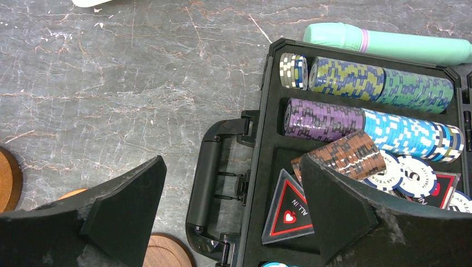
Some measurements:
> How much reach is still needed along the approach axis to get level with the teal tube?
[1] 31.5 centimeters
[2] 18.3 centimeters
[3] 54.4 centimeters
2
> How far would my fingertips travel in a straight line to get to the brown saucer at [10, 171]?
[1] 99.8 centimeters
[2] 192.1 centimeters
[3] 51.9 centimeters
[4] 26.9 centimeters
4
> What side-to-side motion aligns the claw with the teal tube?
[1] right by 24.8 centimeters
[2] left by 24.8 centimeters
1
